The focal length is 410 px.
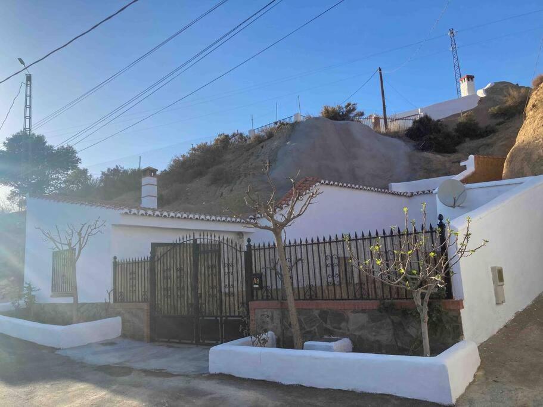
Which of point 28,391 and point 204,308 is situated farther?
point 204,308

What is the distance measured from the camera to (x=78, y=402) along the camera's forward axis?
5.27 m

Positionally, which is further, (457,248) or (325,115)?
(325,115)

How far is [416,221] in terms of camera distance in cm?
1703

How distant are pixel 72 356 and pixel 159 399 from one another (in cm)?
403

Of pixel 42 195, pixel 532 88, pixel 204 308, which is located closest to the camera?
pixel 204 308

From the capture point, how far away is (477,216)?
6336 millimetres

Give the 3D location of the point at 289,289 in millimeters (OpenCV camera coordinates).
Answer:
(274, 1323, 6301)

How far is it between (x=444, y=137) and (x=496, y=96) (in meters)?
10.8

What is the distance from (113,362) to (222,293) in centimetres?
237

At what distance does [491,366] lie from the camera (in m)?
5.22

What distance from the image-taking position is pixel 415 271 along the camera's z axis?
473 cm

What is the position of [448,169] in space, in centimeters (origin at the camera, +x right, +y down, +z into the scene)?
(1043, -200, 2425)

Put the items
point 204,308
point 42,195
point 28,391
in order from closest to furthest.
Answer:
point 28,391, point 204,308, point 42,195

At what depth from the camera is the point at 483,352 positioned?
18.5ft

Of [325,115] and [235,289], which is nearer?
[235,289]

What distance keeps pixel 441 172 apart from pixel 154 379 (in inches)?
884

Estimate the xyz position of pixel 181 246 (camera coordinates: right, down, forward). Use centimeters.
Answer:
(-205, 98, 936)

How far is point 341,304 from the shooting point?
653 centimetres

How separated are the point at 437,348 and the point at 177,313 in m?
5.64

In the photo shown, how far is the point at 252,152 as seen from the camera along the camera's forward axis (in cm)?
2922

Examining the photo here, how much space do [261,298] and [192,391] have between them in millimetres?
2581

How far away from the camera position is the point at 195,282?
8.65 m
